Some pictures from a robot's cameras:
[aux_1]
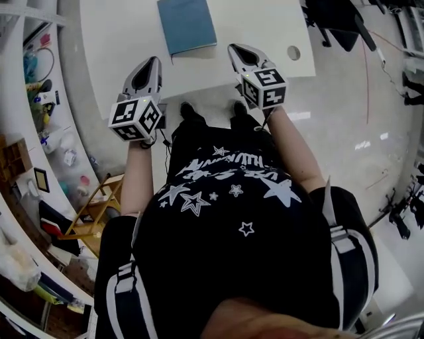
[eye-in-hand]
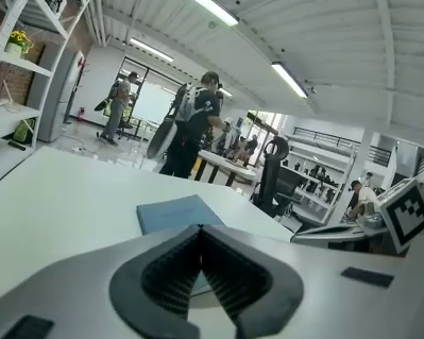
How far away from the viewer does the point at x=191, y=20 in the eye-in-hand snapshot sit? ~2.20 meters
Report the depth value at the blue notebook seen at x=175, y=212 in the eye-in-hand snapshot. ~0.34 meters
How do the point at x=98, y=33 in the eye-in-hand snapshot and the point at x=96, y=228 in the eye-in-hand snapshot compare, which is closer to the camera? the point at x=96, y=228 in the eye-in-hand snapshot
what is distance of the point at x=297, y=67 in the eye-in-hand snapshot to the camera ~2.56 meters
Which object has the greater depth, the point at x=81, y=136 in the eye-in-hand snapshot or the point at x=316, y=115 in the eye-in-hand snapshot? the point at x=316, y=115 in the eye-in-hand snapshot
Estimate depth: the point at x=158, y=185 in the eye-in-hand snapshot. ~0.50 meters
